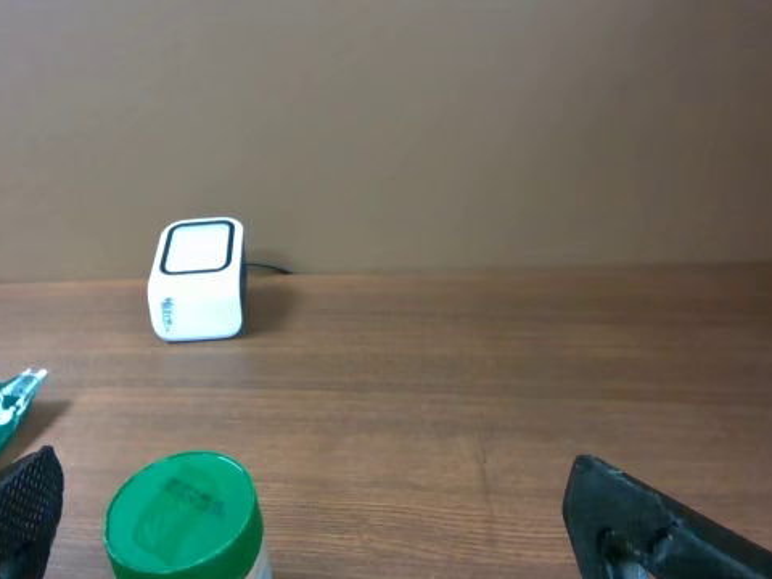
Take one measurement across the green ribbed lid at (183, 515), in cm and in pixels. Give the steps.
True size ≈ 6.5 cm
Edges: (106, 515), (259, 515)
Size in pixels = 259 − 106 = 153 px
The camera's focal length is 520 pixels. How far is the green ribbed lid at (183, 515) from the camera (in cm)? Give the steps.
Distance = focal length × true size ÷ size in pixels = 520 × 6.5 ÷ 153 = 22.1 cm
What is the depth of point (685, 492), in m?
0.31
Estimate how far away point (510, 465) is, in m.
0.34
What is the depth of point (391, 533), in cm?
30.0
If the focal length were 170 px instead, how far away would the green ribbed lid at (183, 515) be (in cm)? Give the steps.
Distance = focal length × true size ÷ size in pixels = 170 × 6.5 ÷ 153 = 7.2 cm
